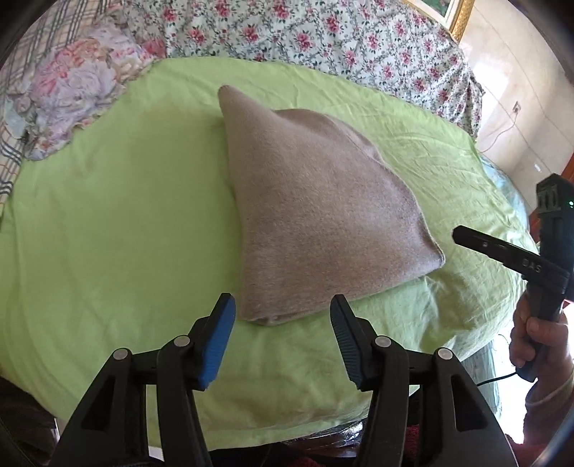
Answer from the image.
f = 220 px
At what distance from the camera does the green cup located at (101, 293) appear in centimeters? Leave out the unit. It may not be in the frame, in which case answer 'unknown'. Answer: unknown
How far off is the light green sheet located at (107, 215) from whoever took this picture in centimeters? Leave out the unit. It may not be in the frame, in which case answer 'unknown'. Answer: 18.6
Locate the folded beige knit garment with one point. It may not be in the frame, in which case answer 'unknown'. Answer: (323, 200)
Give me the range from the camera to pixel (308, 192). Give it in centimeters. Leave out the unit. Answer: 18.4
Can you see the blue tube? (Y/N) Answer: N
